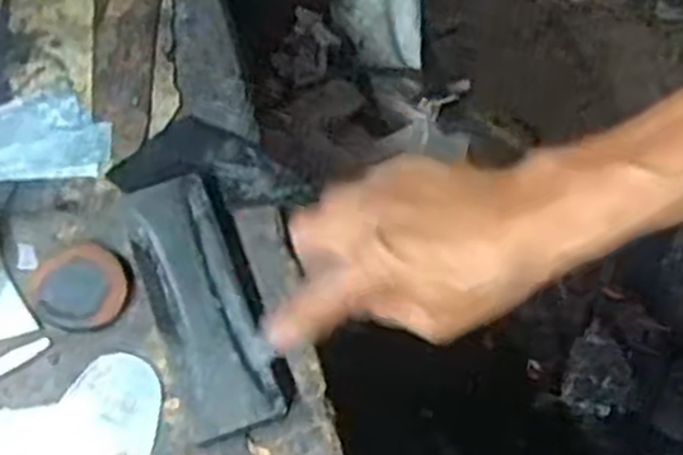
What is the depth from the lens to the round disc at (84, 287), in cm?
51.8
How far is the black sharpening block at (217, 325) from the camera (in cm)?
50.5
